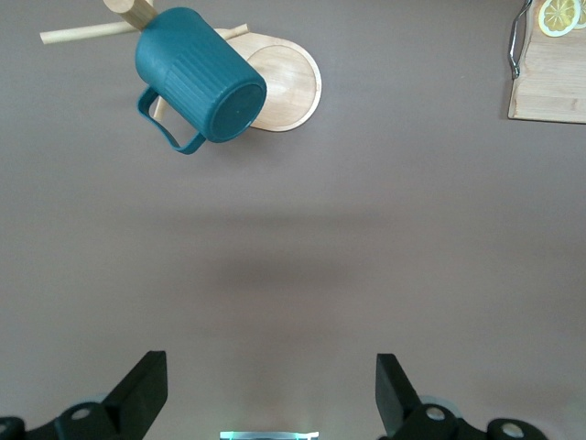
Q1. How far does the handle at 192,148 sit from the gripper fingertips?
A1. Approx. 28.9 cm

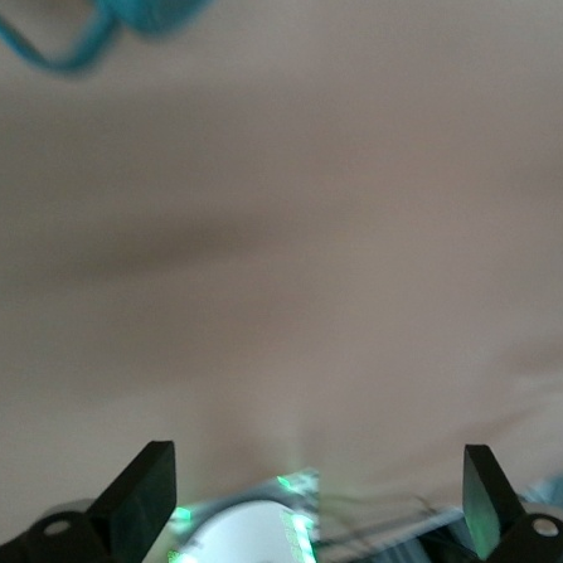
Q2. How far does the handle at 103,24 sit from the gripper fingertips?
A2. Approx. 35.4 cm

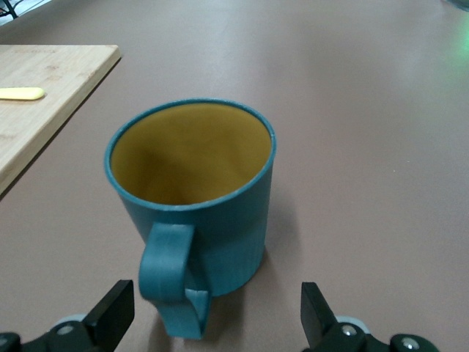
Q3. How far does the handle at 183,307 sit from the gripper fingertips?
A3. Approx. 4.9 cm

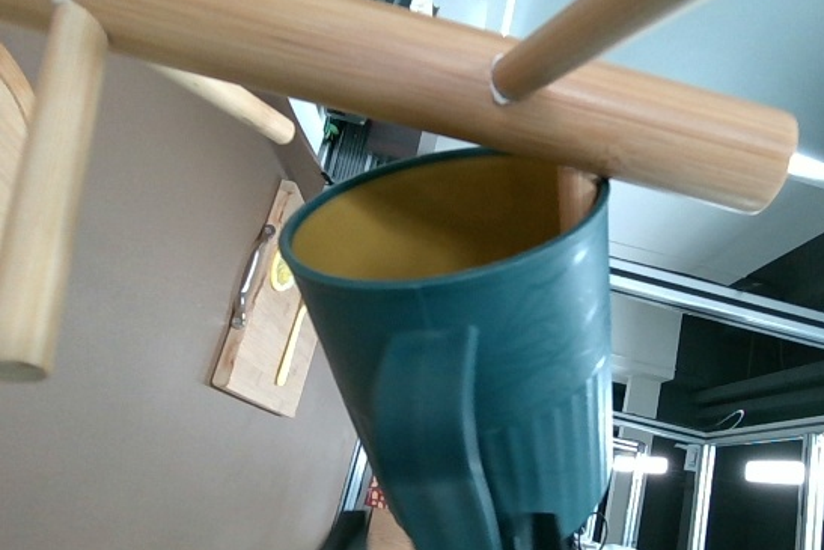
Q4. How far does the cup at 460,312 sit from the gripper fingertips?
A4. Approx. 8.2 cm

